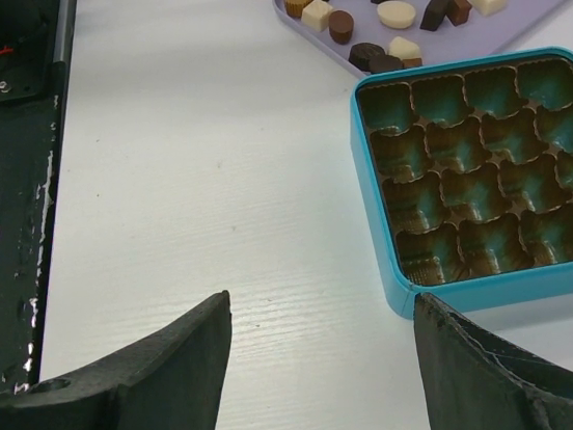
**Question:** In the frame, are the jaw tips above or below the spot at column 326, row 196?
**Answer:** Below

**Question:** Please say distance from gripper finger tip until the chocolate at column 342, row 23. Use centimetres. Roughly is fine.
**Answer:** 37

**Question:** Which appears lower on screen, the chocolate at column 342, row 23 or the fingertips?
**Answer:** The fingertips

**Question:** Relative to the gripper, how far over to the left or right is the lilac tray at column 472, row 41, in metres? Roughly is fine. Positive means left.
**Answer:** -0.15

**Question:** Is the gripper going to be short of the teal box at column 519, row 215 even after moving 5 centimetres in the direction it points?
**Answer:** Yes

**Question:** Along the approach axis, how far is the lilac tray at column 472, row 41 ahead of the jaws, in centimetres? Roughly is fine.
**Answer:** 35

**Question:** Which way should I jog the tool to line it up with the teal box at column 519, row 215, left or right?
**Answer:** right

